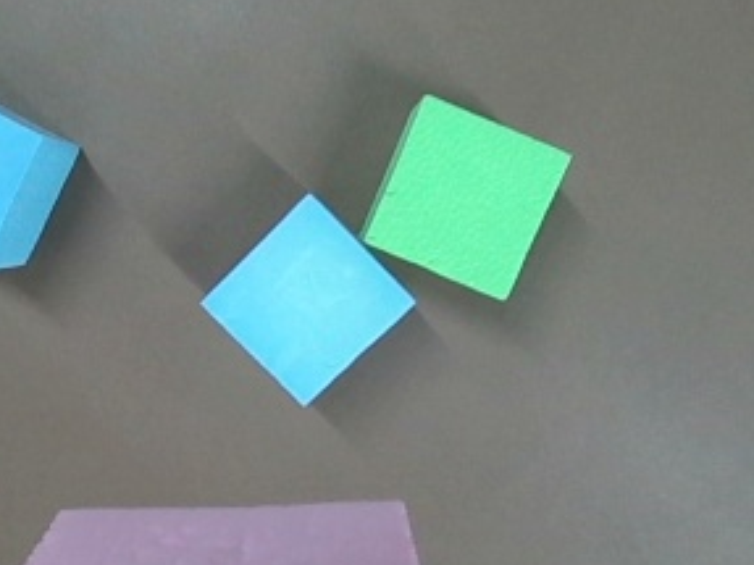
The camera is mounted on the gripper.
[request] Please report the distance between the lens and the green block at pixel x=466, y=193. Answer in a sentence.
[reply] The distance between the lens and the green block at pixel x=466, y=193 is 39 centimetres.
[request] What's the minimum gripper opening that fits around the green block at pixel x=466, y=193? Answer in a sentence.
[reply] To grasp the green block at pixel x=466, y=193, the gripper must open about 6 centimetres.
